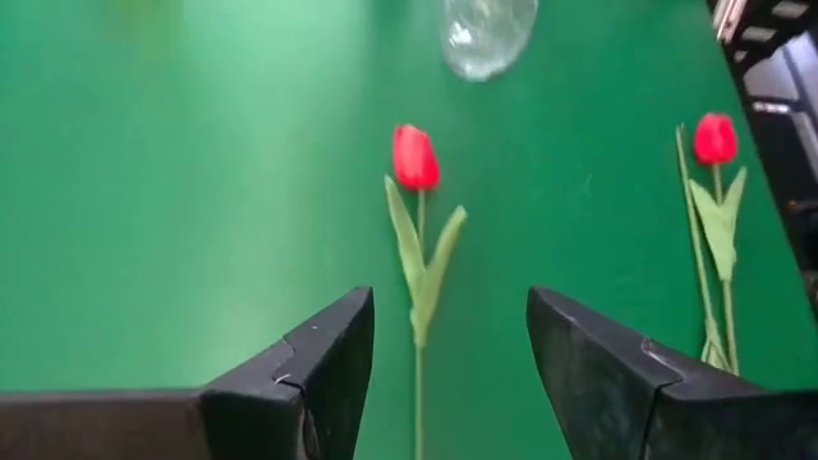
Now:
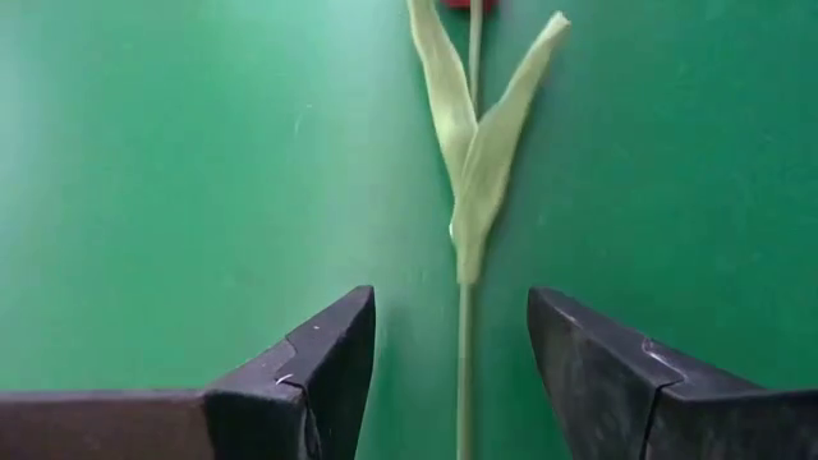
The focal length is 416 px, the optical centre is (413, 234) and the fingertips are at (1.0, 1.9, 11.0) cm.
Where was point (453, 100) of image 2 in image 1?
[412, 254]
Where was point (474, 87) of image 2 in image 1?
[422, 246]
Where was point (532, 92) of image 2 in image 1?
[450, 252]
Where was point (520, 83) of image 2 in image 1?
[444, 246]
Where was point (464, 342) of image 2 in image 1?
[419, 379]
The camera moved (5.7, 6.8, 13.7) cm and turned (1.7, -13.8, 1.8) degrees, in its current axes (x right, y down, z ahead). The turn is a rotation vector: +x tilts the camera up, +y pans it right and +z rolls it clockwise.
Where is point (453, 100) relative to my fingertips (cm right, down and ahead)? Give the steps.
Match in image 1: (412, 254)
Lens distortion: small
Corrected for the turn = (412, 254) rotated by (-1.7, 13.8, -1.8) degrees = (515, 266)
Disparity in y = 266 - 100 = 166 px
Pixels from centre = 266 - 234 = 32 px
Depth = (focal length · move down - pixels from centre · move ahead) / disparity = (416 · 6.8 - 32 · 13.7) / 166 = (2828.8 - 438.4) / 166 = 2390.4 / 166 = 14.4 cm
Right of the camera = (x - centre x) · depth / focal length = (453 - 413) · 14.4 / 416 = 1.4 cm
Down from the camera = (y - centre y) · depth / focal length = (100 - 234) · 14.4 / 416 = -4.6 cm
Offset = (right, down, depth) - fingertips = (1.4, -4.6, 14.4) - (1.0, 1.9, 11.0) = (0.4, -6.5, 3.4) cm
Between the fingers? no
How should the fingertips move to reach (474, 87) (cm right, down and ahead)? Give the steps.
Match in image 1: (422, 246)
Lens distortion: small
Corrected for the turn = (422, 246) rotated by (-1.7, 13.8, -1.8) degrees = (525, 257)
Disparity in y = 257 - 87 = 170 px
Pixels from centre = 257 - 234 = 23 px
Depth = (focal length · move down - pixels from centre · move ahead) / disparity = (416 · 6.8 - 23 · 13.7) / 170 = (2828.8 - 315.1) / 170 = 2513.7 / 170 = 14.8 cm
Right of the camera = (x - centre x) · depth / focal length = (474 - 413) · 14.8 / 416 = 2.2 cm
Down from the camera = (y - centre y) · depth / focal length = (87 - 234) · 14.8 / 416 = -5.2 cm
Offset = (right, down, depth) - fingertips = (2.2, -5.2, 14.8) - (1.0, 1.9, 11.0) = (1.2, -7.1, 3.8) cm
Between the fingers? no
